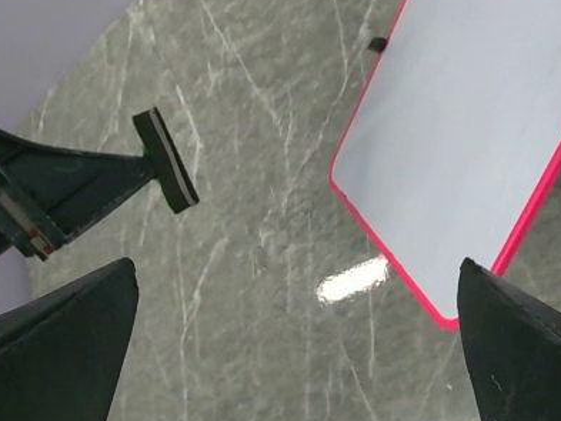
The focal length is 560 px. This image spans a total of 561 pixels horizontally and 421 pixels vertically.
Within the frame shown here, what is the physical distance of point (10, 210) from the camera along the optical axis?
355mm

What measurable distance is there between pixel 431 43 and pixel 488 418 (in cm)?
37.4

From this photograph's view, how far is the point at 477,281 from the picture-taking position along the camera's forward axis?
129mm

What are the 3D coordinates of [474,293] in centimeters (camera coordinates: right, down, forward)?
(4.6, 2.0, 13.0)

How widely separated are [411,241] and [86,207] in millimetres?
212

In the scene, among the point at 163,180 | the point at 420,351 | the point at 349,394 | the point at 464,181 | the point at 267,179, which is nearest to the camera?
the point at 464,181

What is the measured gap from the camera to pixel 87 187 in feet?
1.205

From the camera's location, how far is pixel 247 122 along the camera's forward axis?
677mm

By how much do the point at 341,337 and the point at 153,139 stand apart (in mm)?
311

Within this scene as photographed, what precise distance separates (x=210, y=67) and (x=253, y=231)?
0.221m

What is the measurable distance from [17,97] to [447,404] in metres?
0.840

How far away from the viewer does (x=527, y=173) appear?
0.283 m

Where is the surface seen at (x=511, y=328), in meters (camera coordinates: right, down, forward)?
(0.044, 0.023, 0.104)

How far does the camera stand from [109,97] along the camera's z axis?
33.68 inches

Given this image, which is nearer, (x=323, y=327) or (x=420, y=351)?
(x=420, y=351)

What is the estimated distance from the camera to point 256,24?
67.1 centimetres

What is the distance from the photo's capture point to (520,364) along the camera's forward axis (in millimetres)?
100

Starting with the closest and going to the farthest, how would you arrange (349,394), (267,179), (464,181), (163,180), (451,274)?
(451,274)
(464,181)
(163,180)
(349,394)
(267,179)

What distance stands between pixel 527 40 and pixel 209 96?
0.469 meters

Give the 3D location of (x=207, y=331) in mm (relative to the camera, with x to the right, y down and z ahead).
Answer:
(-91, 152, 711)

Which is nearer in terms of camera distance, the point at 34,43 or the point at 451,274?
the point at 451,274

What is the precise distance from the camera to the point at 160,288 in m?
0.770
